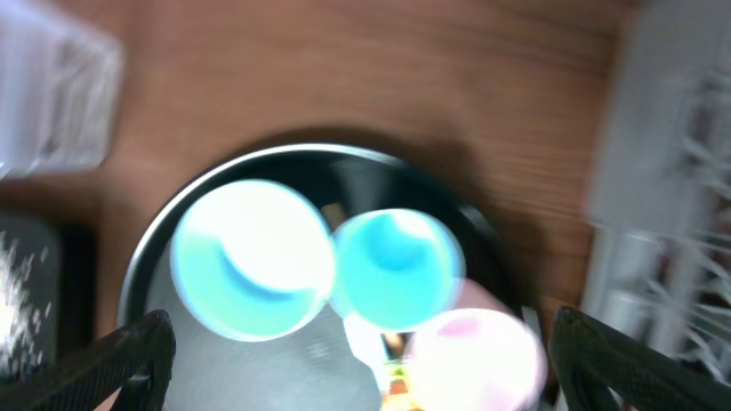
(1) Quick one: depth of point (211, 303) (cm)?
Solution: around 29.0 cm
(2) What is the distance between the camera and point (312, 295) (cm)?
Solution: around 28.6 cm
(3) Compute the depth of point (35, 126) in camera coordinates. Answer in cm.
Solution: around 25.6 cm
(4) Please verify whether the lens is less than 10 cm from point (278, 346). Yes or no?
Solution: no
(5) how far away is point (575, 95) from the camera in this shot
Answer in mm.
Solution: around 284 mm
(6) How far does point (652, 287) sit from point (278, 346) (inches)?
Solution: around 11.1 in
